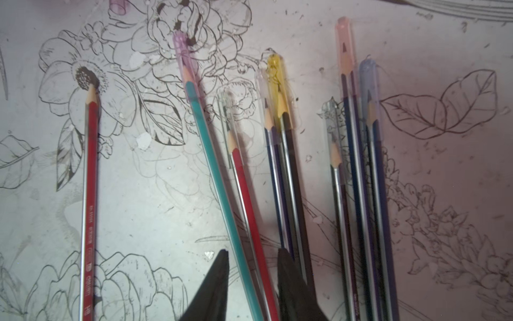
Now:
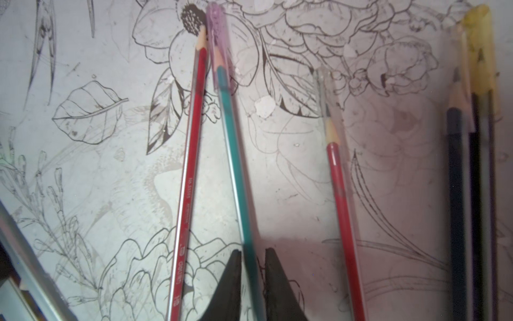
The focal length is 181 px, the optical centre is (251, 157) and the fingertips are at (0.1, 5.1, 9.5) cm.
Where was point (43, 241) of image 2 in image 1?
out of view
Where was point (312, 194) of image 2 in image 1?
[184, 205]
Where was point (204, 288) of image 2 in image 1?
[110, 296]
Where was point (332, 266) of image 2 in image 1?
[204, 260]
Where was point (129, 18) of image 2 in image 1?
[35, 81]
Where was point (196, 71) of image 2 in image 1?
[87, 120]
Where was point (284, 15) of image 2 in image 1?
[152, 69]
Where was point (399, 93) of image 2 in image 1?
[236, 119]
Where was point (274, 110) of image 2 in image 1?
[151, 143]
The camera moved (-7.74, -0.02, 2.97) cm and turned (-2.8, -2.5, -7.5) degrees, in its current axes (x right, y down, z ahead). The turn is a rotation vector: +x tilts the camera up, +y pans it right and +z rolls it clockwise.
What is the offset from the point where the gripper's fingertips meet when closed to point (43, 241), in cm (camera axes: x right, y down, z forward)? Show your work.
Match in image 1: out of view, so can't triangulate
Estimated depth ≈ 12.6 cm
Right of the camera ≈ -14.6 cm
Down from the camera ≈ 5.5 cm
From the fingertips = (right, down, depth) - fingertips = (-14.6, 5.5, 12.6) - (0.1, 5.1, 9.5) = (-14.7, 0.4, 3.1) cm
If I closed now, would that point be between the fingertips? no
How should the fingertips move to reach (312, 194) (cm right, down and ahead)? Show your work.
Match in image 1: (184, 205)
Lens distortion: small
With the camera's turn undone = (184, 205) rotated by (2.8, 2.5, 7.5) degrees = (189, 187)
Parallax in x = 189 - 312 = -123 px
Pixels from centre = 189 - 251 = -62 px
Depth = (focal length * move right - pixels from centre * move ahead) / parallax = (181 * (-7.74) - (-62) * 2.97) / (-123) = (-1400.94 - (-184.14)) / (-123) = -1216.8 / (-123) = 9.9 cm
Right of the camera = (x - centre x) * depth / focal length = (312 - 251) * 9.9 / 181 = 3.3 cm
Down from the camera = (y - centre y) * depth / focal length = (194 - 157) * 9.9 / 181 = 2.0 cm
From the fingertips = (right, down, depth) - fingertips = (3.3, 2.0, 9.9) - (0.1, 5.1, 9.5) = (3.2, -3.1, 0.4) cm
If I closed now, would that point be between the fingertips? no
